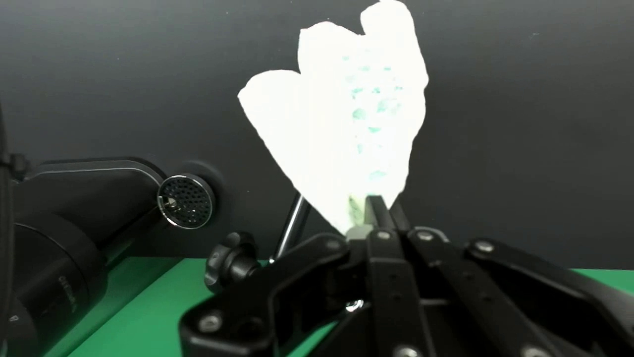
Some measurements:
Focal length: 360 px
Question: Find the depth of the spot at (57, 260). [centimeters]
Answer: Approx. 37.9 centimeters

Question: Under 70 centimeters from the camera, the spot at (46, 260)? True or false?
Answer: True

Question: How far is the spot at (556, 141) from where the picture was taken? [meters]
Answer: Approx. 0.491 meters

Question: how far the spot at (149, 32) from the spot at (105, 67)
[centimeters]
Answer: Approx. 9.1 centimeters

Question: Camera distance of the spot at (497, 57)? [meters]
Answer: Approx. 0.464 meters

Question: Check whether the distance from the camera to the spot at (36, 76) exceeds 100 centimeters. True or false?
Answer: False

